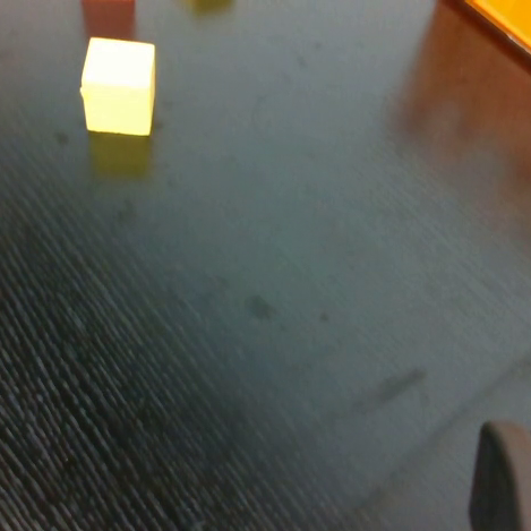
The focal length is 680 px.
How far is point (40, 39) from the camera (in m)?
0.417
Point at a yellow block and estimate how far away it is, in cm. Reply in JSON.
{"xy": [118, 74], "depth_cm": 36.1}
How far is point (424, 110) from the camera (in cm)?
43.8
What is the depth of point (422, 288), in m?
0.356
